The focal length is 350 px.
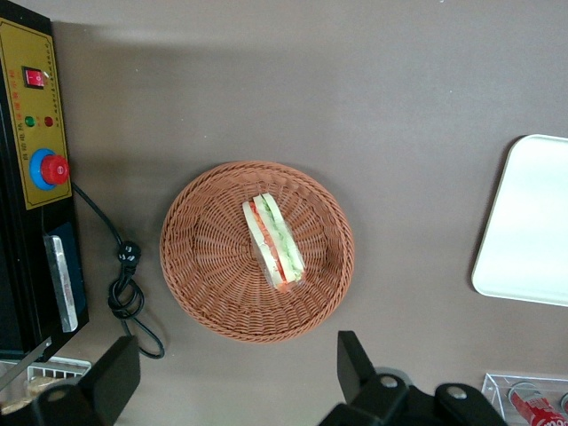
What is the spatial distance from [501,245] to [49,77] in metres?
0.73

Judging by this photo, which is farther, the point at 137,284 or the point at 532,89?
the point at 137,284

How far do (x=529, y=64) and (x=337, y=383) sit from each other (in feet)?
1.99

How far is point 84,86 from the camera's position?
0.52 metres

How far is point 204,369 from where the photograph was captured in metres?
0.64

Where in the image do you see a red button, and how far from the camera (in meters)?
[57, 169], 0.490 meters

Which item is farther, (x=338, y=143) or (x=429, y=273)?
(x=429, y=273)

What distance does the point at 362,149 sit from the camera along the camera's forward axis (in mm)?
528

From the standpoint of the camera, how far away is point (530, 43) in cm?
48.2

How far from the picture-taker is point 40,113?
1.536 ft

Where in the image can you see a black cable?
[130, 285]

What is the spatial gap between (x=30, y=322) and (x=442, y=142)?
0.64 m

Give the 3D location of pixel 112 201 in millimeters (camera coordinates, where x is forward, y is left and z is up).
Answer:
(563, 286, 25)

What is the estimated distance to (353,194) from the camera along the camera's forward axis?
54.7 centimetres

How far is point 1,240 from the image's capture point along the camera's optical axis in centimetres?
41.9

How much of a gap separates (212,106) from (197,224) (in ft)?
0.60

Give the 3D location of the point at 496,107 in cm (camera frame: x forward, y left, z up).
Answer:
(50.5, -31.1, 16.2)

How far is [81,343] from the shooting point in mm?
637
